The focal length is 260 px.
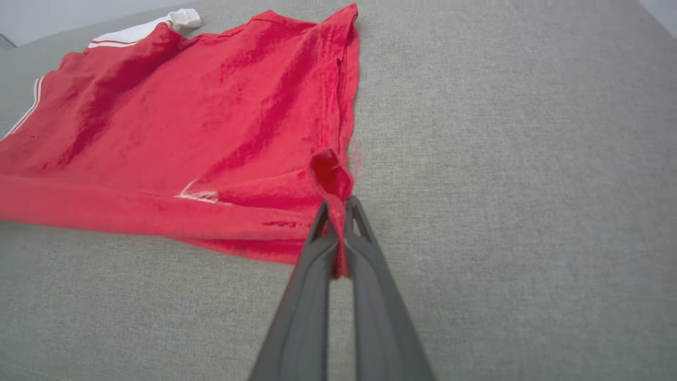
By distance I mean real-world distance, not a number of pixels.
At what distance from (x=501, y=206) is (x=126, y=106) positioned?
349 millimetres

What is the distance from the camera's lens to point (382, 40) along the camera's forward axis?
0.840 feet

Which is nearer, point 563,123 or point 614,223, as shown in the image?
point 614,223

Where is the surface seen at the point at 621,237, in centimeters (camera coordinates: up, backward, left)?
(-3.2, -15.3, -17.9)

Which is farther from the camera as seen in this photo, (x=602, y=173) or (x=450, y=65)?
(x=450, y=65)

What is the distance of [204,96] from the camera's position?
244mm

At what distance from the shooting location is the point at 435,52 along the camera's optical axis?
0.238 m

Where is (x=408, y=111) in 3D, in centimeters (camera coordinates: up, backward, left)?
(6.1, -20.9, -5.8)

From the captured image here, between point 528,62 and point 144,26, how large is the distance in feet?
1.461

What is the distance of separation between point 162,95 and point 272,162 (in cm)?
15.4

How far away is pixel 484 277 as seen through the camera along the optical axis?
0.509 ft

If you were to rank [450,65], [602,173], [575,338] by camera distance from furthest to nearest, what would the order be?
[450,65]
[602,173]
[575,338]

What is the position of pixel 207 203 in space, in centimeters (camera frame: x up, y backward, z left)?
(-1.2, -19.0, 9.6)

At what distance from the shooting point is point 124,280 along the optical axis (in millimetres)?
187

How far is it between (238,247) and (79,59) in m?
0.359

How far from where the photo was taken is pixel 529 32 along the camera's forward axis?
240 mm

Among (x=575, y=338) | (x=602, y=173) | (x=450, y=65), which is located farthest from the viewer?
(x=450, y=65)

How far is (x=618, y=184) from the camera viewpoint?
0.166 m

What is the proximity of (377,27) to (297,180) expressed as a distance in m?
0.197

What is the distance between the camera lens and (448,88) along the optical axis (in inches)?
8.49

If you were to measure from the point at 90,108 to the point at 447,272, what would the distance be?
0.348 m

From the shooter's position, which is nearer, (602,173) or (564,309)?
(564,309)

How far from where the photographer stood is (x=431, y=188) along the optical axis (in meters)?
0.180
